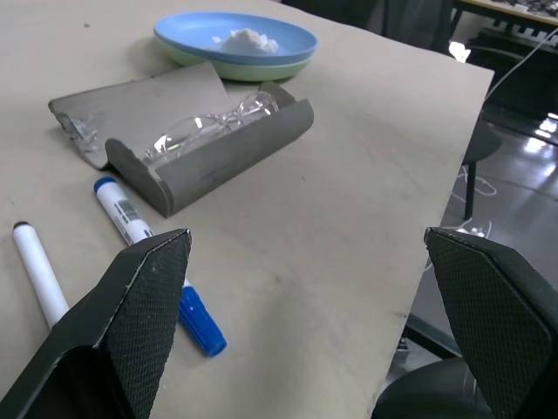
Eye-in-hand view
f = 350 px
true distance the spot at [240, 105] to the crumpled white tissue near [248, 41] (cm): 8.3
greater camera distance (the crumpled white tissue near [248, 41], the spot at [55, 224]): crumpled white tissue near [248, 41]
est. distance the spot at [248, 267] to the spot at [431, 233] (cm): 7.9
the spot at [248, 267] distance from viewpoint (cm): 15.3
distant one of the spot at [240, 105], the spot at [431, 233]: spot at [240, 105]
